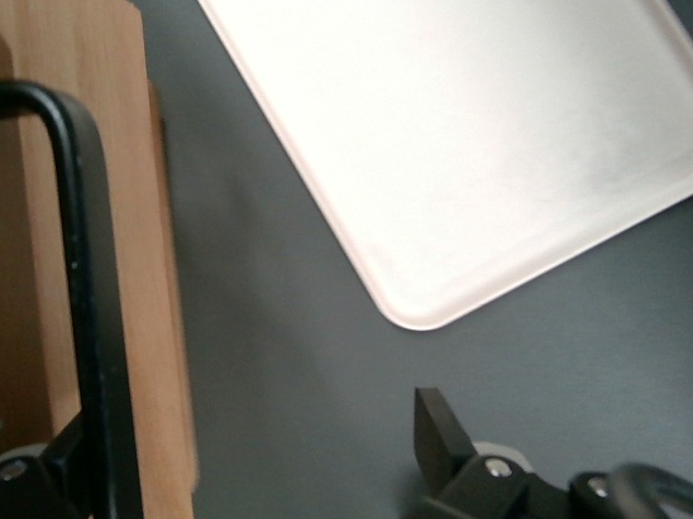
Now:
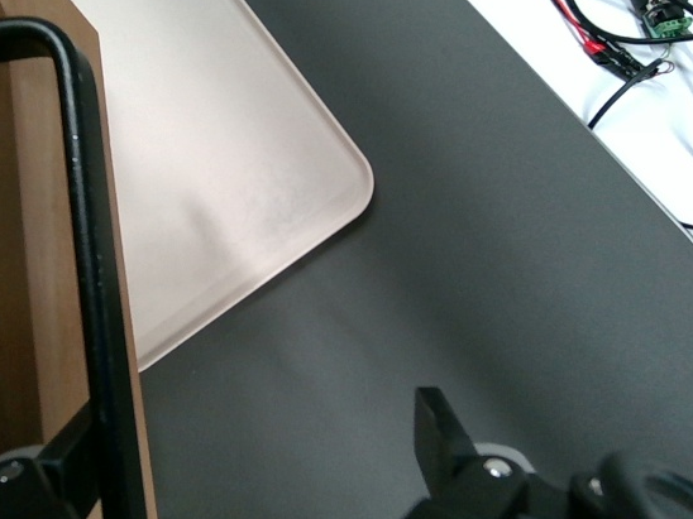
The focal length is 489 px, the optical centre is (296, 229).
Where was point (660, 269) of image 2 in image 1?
out of view
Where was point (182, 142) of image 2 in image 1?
[492, 79]
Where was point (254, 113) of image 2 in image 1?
[586, 47]
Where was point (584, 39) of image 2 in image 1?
out of view
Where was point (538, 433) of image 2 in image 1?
out of view
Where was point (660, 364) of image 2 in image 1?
out of view
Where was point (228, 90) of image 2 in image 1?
[554, 18]
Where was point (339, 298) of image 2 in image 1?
[667, 272]
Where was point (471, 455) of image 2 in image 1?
on the gripper
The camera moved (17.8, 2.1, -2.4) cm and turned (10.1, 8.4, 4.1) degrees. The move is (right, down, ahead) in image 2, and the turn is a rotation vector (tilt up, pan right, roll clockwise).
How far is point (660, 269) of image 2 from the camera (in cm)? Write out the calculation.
Same point in image 1: out of view, so can't triangulate
Depth ~ 37.4 cm
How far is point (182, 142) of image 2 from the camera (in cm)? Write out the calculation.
Same point in image 1: (492, 79)
Lens distortion: small
With the camera's turn undone = (492, 79) rotated by (-10.1, -8.4, -4.1) degrees = (400, 164)
Shift in x = 400 - 182 = 218 px
Pixels from centre = 400 - 296 = 104 px
Depth = (focal length * move right - pixels from centre * move ahead) / shift = (489 * 17.8 - 104 * (-2.4)) / 218 = (8704.2 - (-249.6)) / 218 = 8953.8 / 218 = 41.1 cm
